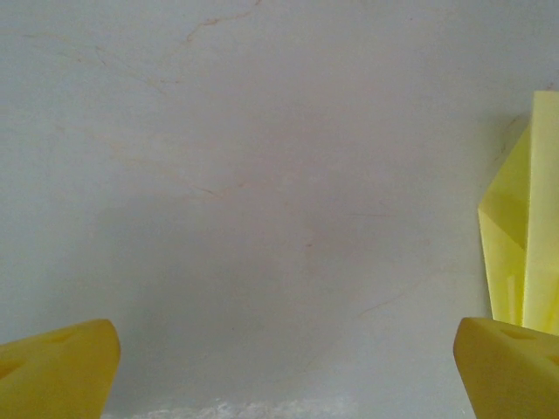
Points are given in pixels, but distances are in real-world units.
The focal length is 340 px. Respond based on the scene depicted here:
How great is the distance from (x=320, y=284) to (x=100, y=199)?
3.97 inches

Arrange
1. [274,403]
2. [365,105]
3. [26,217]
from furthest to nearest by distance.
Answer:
[365,105] → [274,403] → [26,217]

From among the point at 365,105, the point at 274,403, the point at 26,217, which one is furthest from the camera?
the point at 365,105

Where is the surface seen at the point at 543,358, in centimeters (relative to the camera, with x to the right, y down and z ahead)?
(5.2, 3.0, 6.7)

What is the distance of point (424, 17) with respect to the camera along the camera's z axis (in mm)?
190

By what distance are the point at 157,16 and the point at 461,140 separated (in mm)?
170

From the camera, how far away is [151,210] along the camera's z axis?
136 millimetres

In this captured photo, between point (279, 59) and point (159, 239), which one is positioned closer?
point (159, 239)

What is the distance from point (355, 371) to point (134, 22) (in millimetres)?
184

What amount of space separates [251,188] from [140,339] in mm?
75

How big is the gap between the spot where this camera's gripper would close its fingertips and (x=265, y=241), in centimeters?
6.3

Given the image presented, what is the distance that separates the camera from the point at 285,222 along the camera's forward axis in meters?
0.156

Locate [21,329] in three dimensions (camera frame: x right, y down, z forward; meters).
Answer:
(-0.091, 0.042, 0.120)

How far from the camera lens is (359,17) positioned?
175 mm

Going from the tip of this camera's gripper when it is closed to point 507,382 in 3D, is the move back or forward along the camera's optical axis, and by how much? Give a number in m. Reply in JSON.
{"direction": "back", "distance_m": 0.020}

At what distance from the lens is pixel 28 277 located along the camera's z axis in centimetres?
12.1

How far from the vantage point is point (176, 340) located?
13.8 centimetres

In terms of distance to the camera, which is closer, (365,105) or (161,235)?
(161,235)

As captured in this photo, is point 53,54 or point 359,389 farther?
point 359,389

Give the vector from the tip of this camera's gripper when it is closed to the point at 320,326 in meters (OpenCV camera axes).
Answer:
(0.017, 0.020, 0.067)

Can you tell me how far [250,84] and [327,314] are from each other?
112 millimetres

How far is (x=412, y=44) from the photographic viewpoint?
0.186 meters

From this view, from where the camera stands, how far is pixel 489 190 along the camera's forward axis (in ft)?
0.666

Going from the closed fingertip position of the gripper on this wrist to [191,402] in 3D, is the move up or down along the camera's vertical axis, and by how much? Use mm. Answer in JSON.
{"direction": "down", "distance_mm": 44}

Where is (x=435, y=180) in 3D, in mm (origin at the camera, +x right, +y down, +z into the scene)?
(86, -16, 189)

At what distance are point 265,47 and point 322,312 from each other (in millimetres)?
125

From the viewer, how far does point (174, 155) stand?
140mm
